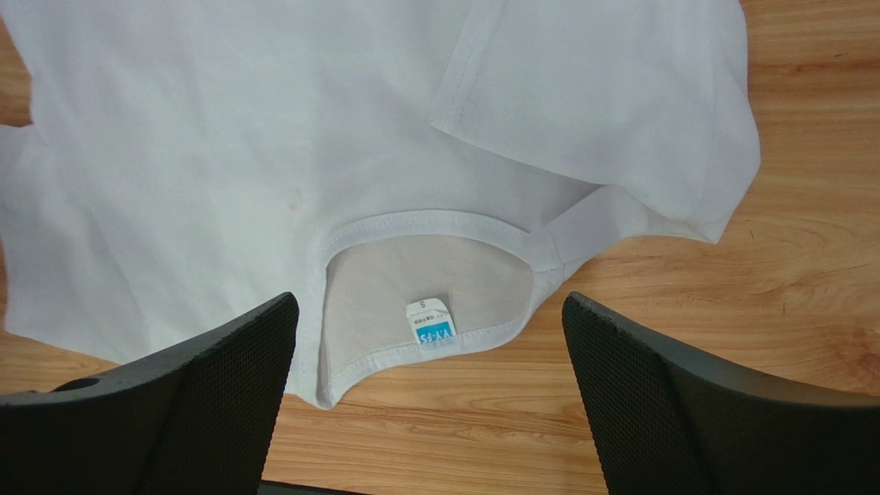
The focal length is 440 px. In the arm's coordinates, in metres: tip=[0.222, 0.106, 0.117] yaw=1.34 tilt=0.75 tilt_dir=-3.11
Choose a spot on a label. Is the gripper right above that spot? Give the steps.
Label: pixel (430, 327)
Where the gripper would land: (480, 246)
Error right in the image ≈ -0.029 m
Error up in the image ≈ -0.050 m
Image right, in the arm's axes = (cos(yaw), sin(yaw)) = (cos(1.34), sin(1.34)) = (0.229, 0.973)
Image up, in the arm's axes = (-sin(yaw), cos(yaw)) = (-0.973, 0.229)
Move = error right × image right + error up × image up = -0.029 × (0.229, 0.973) + (-0.050) × (-0.973, 0.229) = (0.042, -0.040) m
Target = tip + move = (0.222, 0.106) + (0.042, -0.040) = (0.264, 0.066) m
Length of the move = √(0.042² + (-0.040)²) = 0.058 m
Lined up (within 0.02 m)? 0.058 ≥ 0.02, so no
